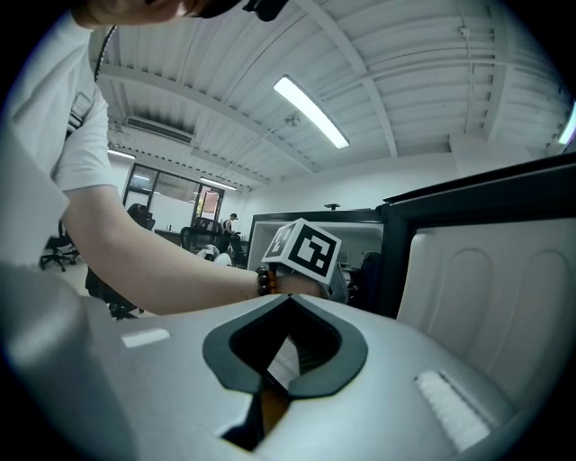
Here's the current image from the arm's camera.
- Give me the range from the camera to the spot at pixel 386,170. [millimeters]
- 1896 mm.
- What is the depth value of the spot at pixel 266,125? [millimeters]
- 1948 mm.
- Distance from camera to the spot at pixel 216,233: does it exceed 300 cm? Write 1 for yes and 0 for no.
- 0
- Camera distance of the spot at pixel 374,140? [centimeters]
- 174 cm.
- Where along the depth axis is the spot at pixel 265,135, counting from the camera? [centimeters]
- 204 cm.
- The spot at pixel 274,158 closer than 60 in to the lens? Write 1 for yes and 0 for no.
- 0
